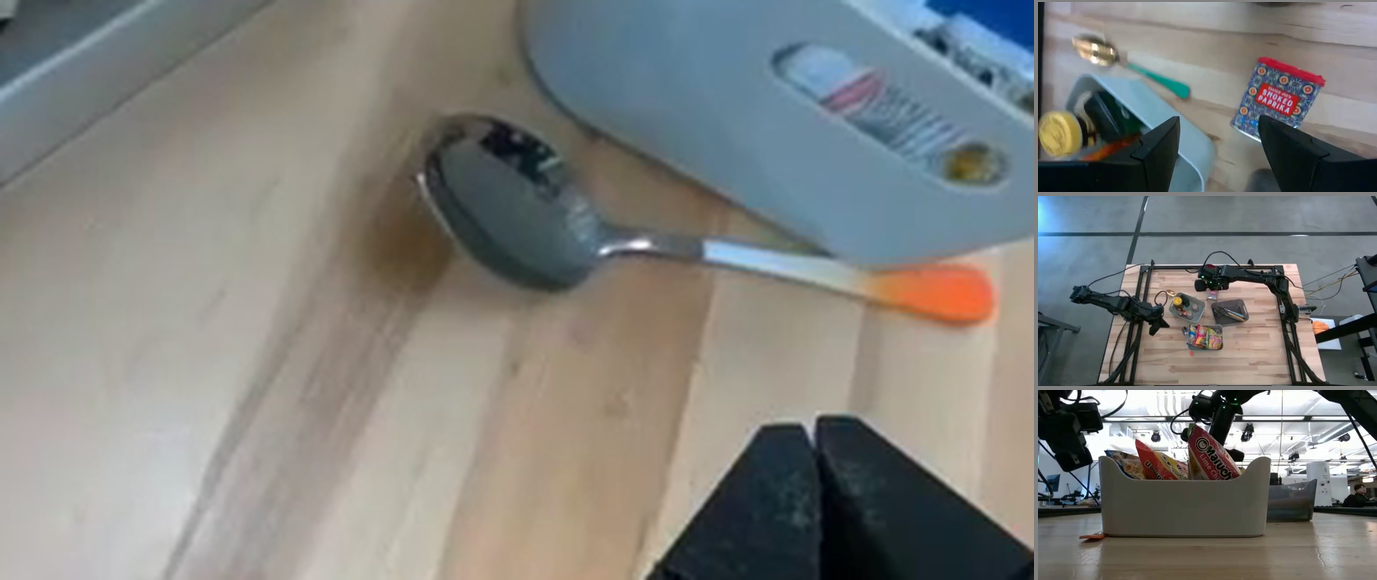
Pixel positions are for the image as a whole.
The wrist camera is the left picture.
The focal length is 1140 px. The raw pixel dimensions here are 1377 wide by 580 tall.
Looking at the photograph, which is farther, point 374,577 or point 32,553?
point 374,577

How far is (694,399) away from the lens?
246 millimetres

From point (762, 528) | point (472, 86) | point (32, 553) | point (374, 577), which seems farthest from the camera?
point (472, 86)

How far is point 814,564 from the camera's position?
76 mm

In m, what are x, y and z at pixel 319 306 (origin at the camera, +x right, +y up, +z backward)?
(-0.035, -0.003, -0.216)

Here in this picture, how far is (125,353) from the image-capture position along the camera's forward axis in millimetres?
200

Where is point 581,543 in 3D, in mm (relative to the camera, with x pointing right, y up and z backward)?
(13, -50, -226)

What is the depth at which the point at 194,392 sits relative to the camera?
0.665 feet

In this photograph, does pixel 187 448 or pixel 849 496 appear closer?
pixel 849 496

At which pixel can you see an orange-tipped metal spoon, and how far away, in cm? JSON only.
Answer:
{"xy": [691, 254], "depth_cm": 25.3}

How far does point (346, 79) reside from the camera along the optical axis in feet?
0.757

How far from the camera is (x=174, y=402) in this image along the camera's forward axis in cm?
20.1

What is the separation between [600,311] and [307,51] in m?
0.078

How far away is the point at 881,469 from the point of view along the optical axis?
0.293 feet

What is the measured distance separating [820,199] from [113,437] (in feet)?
0.483

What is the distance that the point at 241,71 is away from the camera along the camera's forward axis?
0.727 feet

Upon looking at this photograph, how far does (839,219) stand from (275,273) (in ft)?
0.401

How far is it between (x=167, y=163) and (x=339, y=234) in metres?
0.032
